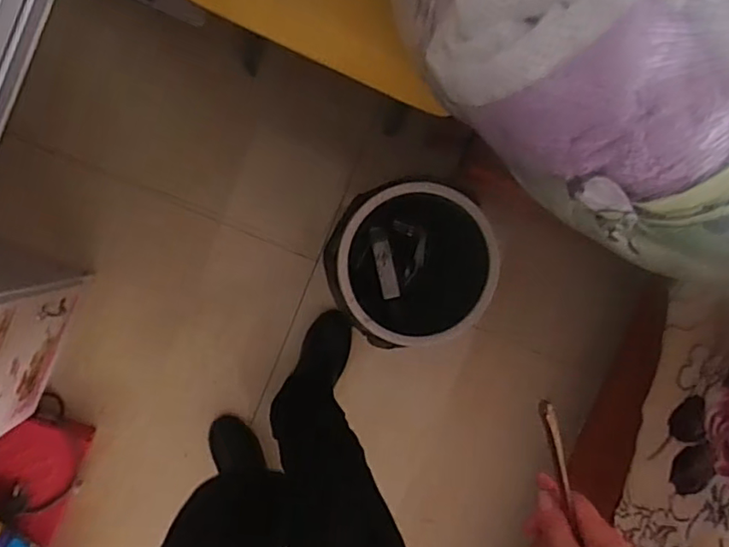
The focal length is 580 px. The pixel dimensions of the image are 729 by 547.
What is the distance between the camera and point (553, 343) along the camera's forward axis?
4.292 ft

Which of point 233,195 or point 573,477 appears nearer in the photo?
point 573,477

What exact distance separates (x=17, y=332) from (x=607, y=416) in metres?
0.954

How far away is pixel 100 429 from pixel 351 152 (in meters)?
0.769

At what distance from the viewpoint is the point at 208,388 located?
1240 mm

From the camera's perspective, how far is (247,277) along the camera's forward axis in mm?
1259

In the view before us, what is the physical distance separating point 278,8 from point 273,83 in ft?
1.246

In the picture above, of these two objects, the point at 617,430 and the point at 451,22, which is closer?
the point at 451,22

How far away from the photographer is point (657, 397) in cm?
86.3

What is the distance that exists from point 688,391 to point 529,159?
51.7cm

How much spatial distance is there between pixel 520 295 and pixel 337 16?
883 mm

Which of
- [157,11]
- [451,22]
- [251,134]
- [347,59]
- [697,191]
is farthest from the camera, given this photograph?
[251,134]

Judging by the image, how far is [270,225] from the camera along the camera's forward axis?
1.232m

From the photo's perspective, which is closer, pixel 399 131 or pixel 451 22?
pixel 451 22

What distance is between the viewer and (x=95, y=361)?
1.206 m

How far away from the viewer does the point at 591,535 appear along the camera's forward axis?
1.368 feet

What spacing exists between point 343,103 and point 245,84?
190mm

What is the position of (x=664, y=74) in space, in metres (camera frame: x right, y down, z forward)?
(0.203, -0.134, 0.392)

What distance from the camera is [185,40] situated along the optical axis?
106.5 centimetres

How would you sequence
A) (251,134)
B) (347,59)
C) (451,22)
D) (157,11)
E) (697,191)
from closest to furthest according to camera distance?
(697,191), (451,22), (347,59), (157,11), (251,134)

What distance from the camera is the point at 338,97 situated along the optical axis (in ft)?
3.633

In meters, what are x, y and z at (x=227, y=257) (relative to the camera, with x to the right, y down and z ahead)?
(-0.298, -0.034, 1.256)

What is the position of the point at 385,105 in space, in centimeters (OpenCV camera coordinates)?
(3.9, -31.8, 110.0)
